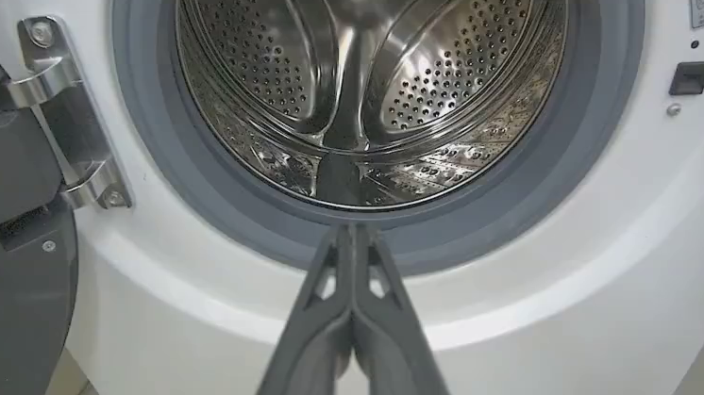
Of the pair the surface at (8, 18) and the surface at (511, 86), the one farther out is the surface at (511, 86).
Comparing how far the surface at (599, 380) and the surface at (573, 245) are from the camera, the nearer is the surface at (573, 245).
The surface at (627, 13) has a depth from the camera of 275 mm.
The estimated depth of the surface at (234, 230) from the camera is 378 mm.
